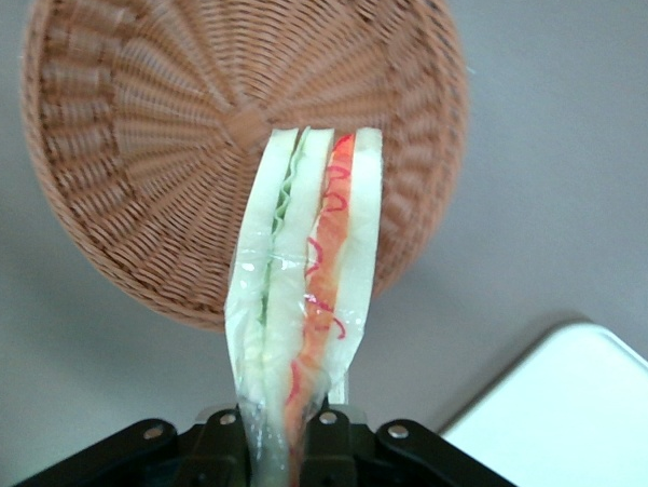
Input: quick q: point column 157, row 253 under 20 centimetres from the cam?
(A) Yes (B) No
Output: (B)
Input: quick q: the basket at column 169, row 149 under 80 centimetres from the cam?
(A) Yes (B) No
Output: (A)
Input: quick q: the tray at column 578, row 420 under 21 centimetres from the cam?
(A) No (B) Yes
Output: (A)
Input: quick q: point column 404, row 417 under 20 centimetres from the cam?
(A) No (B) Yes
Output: (A)
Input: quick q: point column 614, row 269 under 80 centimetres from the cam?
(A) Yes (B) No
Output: (A)
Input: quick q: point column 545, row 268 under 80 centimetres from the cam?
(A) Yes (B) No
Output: (A)
